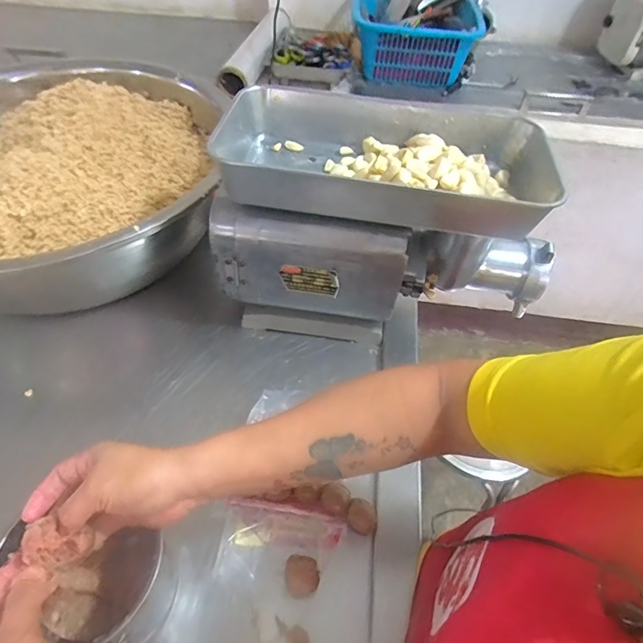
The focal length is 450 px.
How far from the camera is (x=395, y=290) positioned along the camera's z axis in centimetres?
60.7

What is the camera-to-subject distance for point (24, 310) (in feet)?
2.326

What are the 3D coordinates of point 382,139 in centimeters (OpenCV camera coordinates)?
(8.4, -25.1, 61.5)

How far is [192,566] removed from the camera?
48.4 centimetres

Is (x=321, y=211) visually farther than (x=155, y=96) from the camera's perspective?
No

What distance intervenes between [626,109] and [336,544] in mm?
1447

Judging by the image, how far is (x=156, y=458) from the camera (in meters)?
0.339

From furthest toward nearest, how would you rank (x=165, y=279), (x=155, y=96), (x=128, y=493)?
(x=155, y=96) > (x=165, y=279) > (x=128, y=493)

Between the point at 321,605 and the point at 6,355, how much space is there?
2.033ft

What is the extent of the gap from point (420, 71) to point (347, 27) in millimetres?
439

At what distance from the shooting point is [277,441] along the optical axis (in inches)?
13.71

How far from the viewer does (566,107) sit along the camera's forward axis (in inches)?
49.32

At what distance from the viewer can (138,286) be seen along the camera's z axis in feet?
2.362

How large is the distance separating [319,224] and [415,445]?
0.300 metres

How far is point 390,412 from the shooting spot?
0.357 meters

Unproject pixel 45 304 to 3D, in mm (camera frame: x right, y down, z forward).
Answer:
(-434, -27, 705)

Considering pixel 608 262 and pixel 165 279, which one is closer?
pixel 165 279

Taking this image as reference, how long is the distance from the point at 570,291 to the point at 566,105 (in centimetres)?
59.1

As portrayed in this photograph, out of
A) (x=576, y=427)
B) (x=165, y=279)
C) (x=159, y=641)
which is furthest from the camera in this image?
(x=165, y=279)

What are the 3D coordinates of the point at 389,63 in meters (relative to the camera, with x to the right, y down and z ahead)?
(0.197, -0.743, 1.291)

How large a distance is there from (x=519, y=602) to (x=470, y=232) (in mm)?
381

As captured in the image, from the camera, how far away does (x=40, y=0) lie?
1.730m

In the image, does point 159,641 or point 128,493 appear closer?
point 128,493
